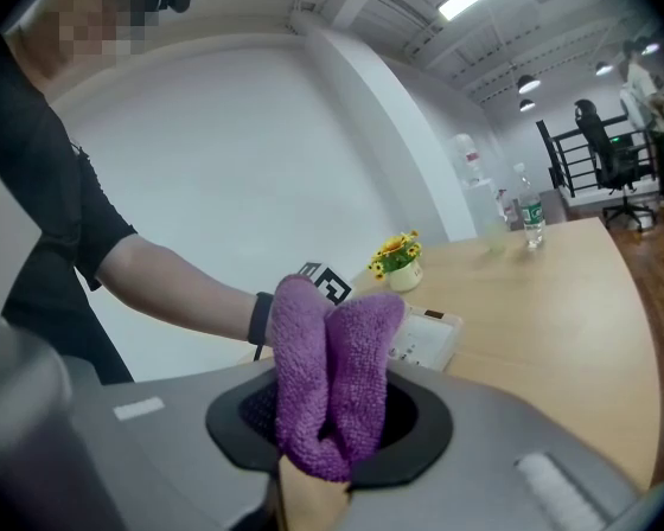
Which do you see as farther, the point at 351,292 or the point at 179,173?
the point at 179,173

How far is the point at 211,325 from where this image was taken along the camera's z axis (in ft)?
0.71

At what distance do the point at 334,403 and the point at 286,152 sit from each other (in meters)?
1.07

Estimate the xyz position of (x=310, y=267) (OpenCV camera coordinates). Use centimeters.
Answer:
(-3.3, 0.3, 27.1)

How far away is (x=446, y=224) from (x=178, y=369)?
163.2 cm

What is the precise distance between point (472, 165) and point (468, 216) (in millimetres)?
484

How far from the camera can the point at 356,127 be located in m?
1.09

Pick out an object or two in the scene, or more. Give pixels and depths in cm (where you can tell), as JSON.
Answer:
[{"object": "telephone", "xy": [425, 337], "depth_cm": 26.9}, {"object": "cloth", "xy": [333, 371]}]

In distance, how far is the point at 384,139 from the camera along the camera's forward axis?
100.2cm

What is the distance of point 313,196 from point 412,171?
2.121ft

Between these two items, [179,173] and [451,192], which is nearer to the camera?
[179,173]

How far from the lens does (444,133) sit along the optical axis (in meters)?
2.07

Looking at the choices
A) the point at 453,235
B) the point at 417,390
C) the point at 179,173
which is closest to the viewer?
the point at 417,390

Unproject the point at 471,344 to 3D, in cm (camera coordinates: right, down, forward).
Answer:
(25.1, 14.2, 25.9)

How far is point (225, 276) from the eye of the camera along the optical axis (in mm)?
705

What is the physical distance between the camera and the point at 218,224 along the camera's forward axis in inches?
27.65

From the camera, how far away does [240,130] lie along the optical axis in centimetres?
74.8

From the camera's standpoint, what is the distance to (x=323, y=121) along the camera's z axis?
974mm
